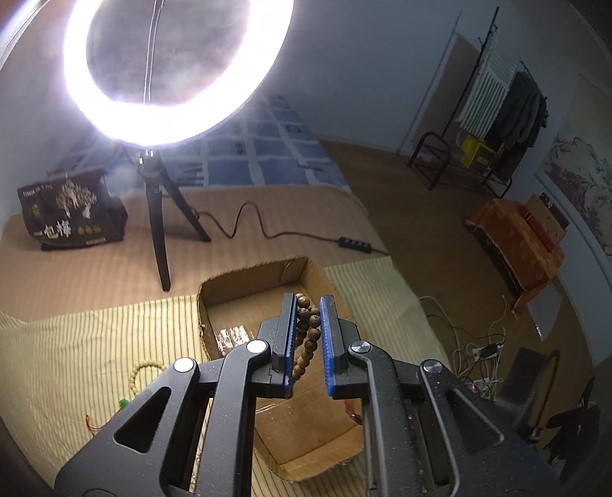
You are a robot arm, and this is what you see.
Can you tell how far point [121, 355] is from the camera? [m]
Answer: 0.218
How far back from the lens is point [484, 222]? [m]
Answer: 1.244
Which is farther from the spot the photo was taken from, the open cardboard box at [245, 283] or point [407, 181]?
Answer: point [407, 181]
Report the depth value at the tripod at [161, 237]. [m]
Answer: 0.284
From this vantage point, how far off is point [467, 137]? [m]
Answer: 1.535
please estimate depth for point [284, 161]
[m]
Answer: 0.669
